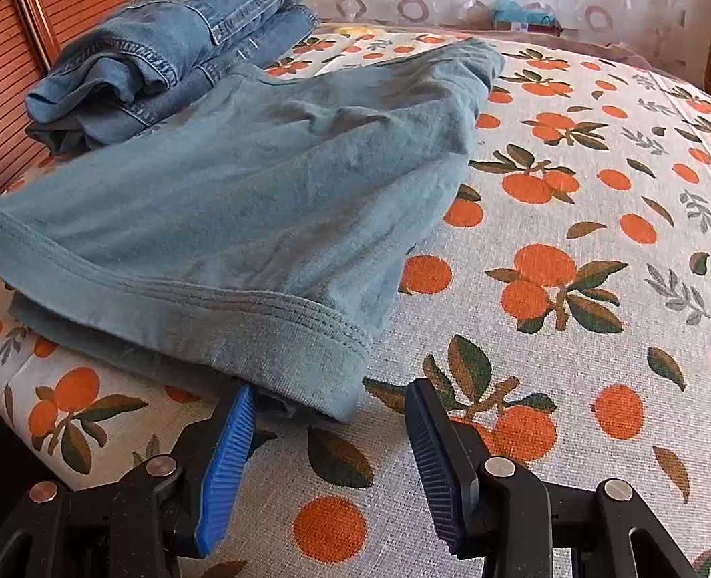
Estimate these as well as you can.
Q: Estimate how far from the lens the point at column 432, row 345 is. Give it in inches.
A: 5.8 inches
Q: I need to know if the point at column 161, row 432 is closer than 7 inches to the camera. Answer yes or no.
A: Yes
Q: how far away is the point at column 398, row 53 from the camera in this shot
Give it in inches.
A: 13.8 inches
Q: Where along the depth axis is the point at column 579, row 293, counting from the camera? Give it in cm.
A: 15.2 centimetres
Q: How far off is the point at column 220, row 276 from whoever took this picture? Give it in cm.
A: 16.3 centimetres
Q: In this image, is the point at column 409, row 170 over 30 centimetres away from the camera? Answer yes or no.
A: No
